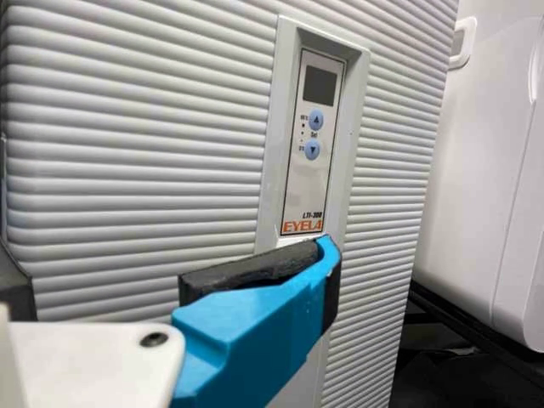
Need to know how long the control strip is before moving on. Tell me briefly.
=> 0.111 meters, roughly.
